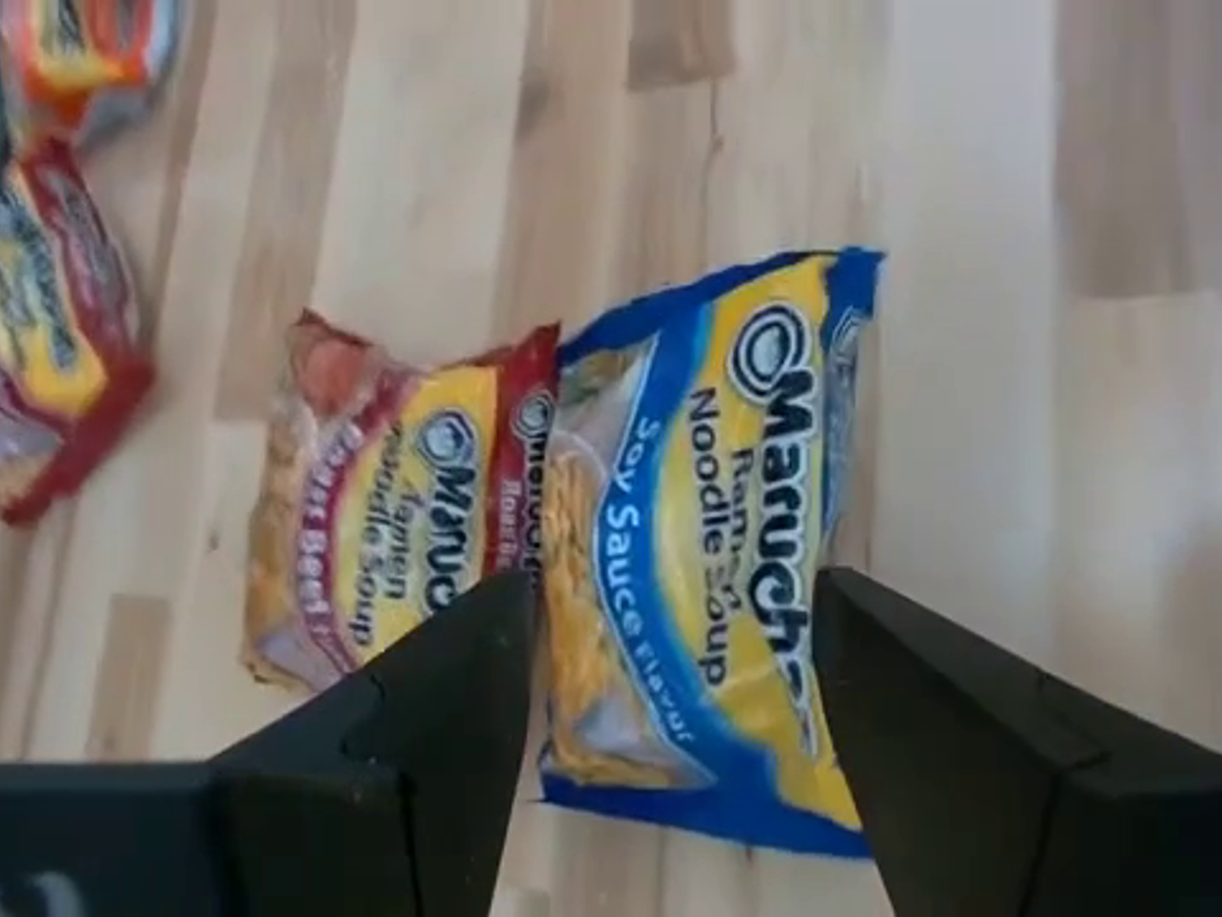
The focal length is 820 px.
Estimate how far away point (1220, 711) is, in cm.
18.8
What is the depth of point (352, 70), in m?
0.35
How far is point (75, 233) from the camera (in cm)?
35.3
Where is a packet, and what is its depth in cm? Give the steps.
Pixel: (709, 373)
Opposite edges: (700, 828), (714, 275)
Size in pixels = sqrt((714 - 700)^2 + (828 - 275)^2) = 553 px
Real size ≈ 13.8 cm
Depth = focal length * real size / size in pixels = 820 * 13.8 / 553 = 20.5 cm
